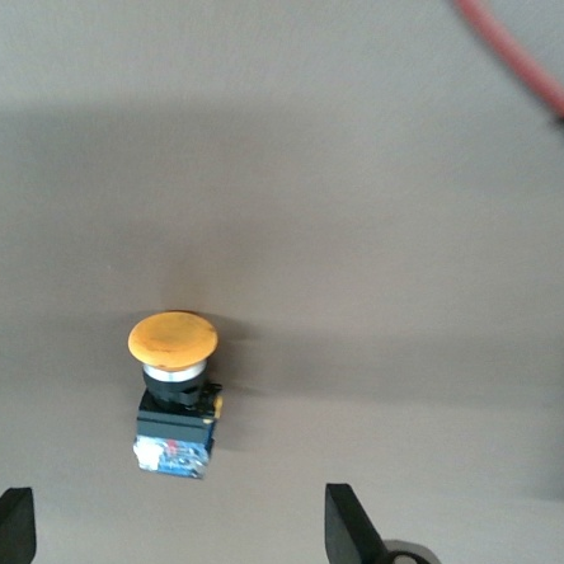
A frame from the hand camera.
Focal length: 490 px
<question>Within 2.7cm, is the end effector aimed at the yellow button at (172, 339)?
(A) No
(B) Yes</question>
<answer>A</answer>
<question>How far away along the pointing direction is the yellow button at (172, 339) from the gripper fingertips?
(A) 9cm
(B) 5cm</question>
<answer>B</answer>
